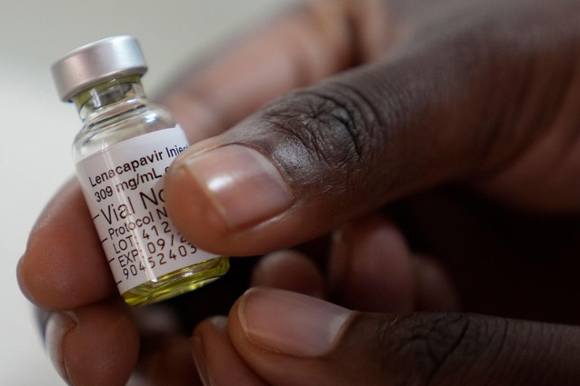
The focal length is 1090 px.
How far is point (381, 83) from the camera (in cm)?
15.9
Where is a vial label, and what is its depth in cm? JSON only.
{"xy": [137, 207], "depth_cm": 14.3}
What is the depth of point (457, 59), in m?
0.17
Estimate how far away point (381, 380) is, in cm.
13.7
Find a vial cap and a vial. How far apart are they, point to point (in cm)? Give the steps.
Vial cap: pixel (97, 64), depth ≈ 14.6 cm
Vial: pixel (129, 172), depth ≈ 14.3 cm
Offset across the image ≈ 1.5 cm
Depth offset = 14.6 − 14.3 = 0.3 cm
Straight-line distance = √(offset across the image² + depth offset²) = √(1.5² + 0.3²) = 1.5 cm
